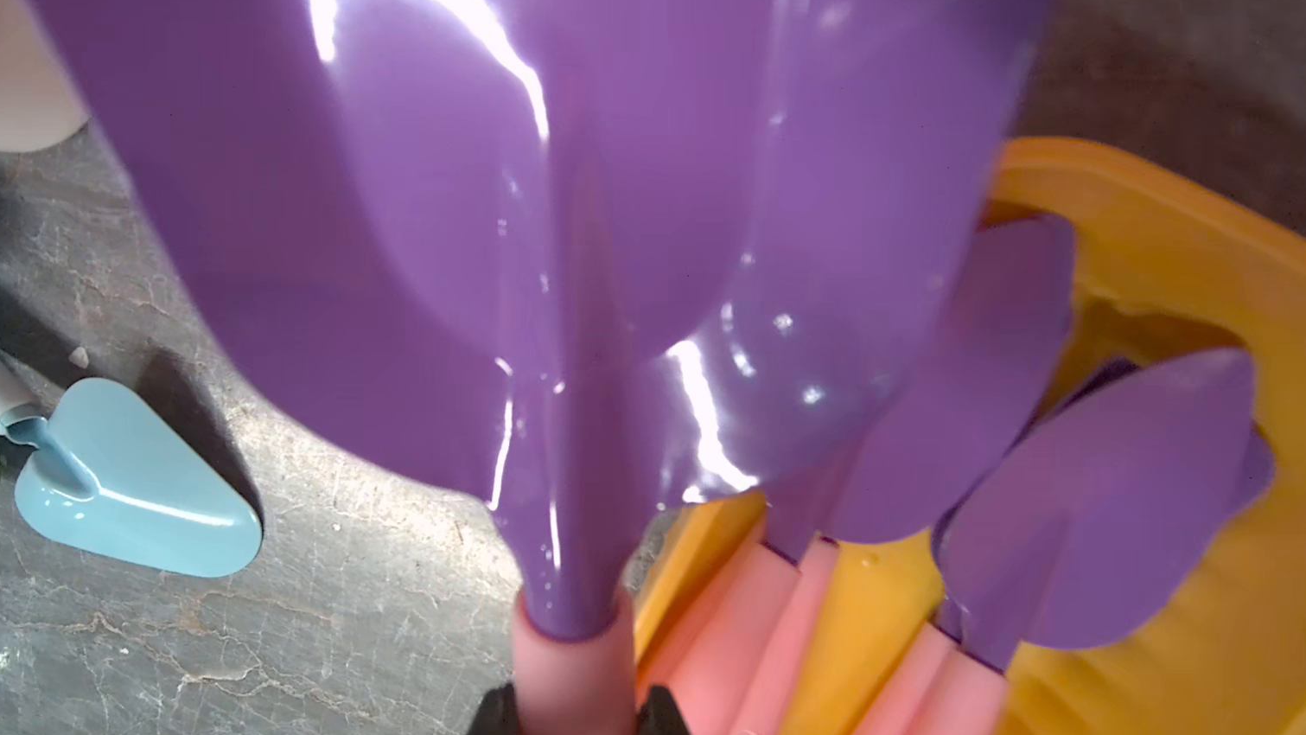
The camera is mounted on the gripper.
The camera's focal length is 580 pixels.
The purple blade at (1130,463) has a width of 6.9 cm.
